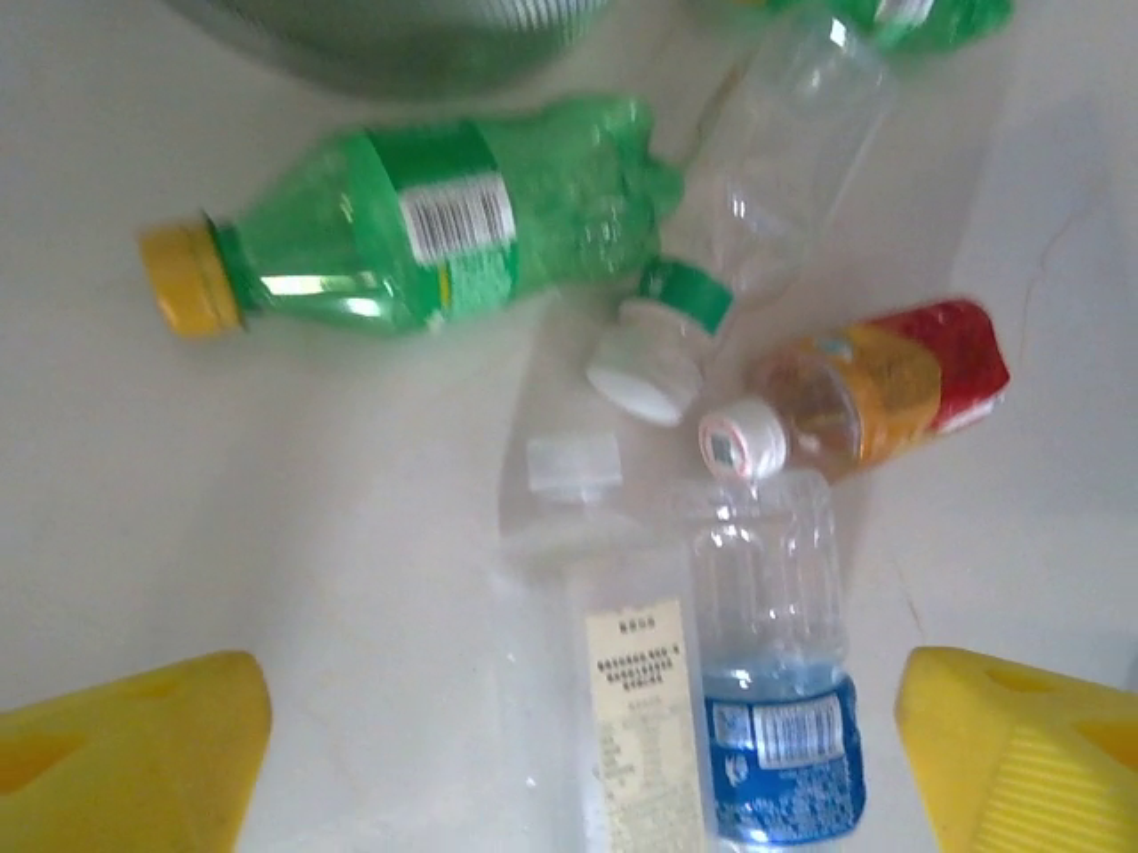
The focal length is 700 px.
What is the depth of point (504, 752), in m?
0.241
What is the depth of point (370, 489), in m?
0.231
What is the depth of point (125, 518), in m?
0.202
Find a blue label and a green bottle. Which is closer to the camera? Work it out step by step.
Blue label: pixel (788, 772), depth ≈ 21.8 cm
Green bottle: pixel (404, 230), depth ≈ 18.4 cm
Depths: 18.4 < 21.8
Answer: green bottle
